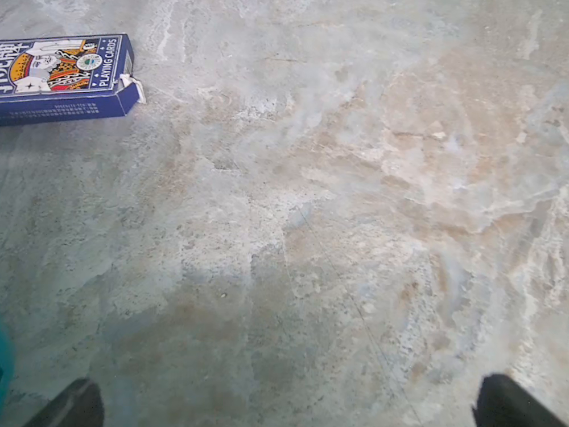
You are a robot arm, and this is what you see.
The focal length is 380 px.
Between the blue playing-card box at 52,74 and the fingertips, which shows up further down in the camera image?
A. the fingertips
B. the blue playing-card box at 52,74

A.

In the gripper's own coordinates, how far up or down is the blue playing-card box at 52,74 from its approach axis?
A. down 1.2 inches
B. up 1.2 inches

B.

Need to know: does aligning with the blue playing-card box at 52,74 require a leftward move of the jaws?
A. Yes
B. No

A.

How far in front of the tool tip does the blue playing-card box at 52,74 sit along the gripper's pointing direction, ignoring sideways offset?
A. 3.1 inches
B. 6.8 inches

B.

